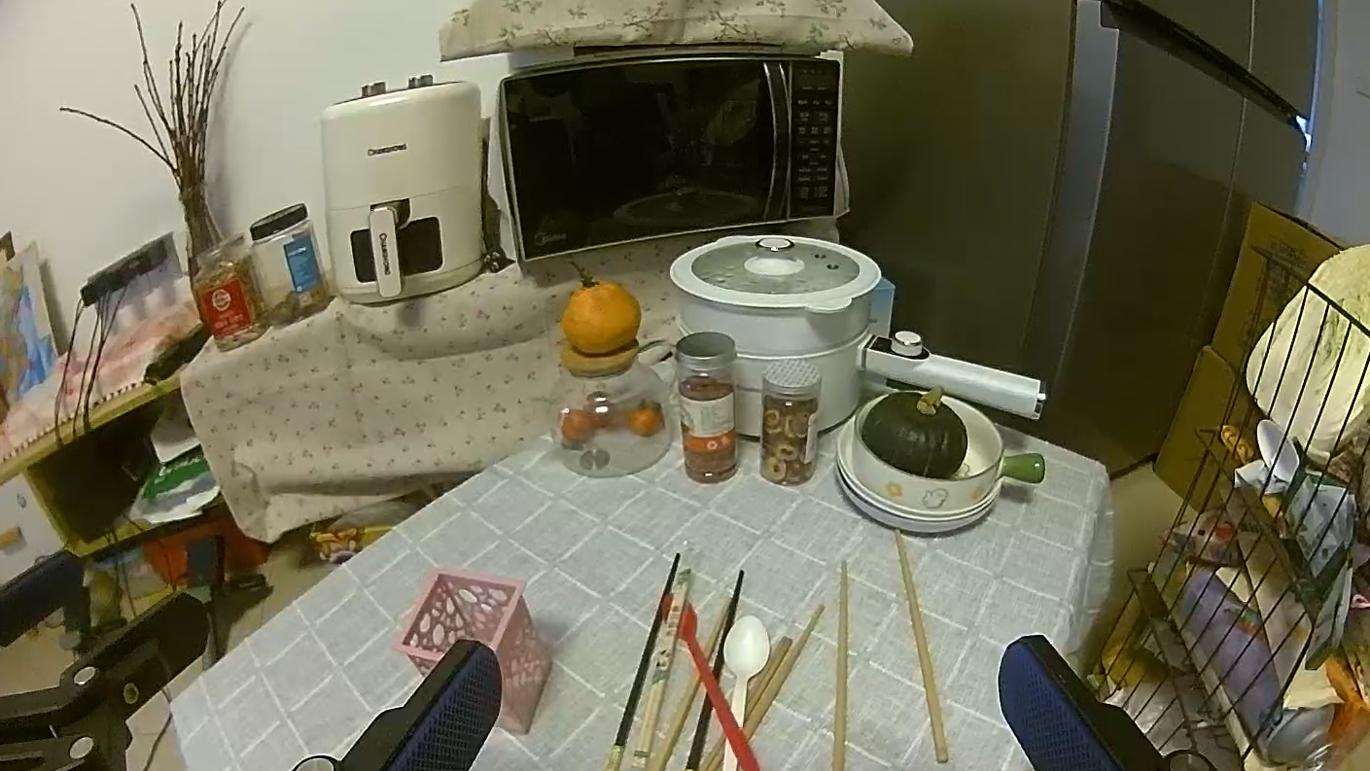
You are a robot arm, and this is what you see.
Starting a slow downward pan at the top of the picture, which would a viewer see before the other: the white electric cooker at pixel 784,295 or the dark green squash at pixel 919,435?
the white electric cooker

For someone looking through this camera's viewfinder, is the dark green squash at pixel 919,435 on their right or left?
right

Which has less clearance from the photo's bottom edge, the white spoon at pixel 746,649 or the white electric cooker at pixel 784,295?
the white spoon

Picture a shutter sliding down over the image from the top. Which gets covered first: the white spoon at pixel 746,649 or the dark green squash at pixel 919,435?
the dark green squash

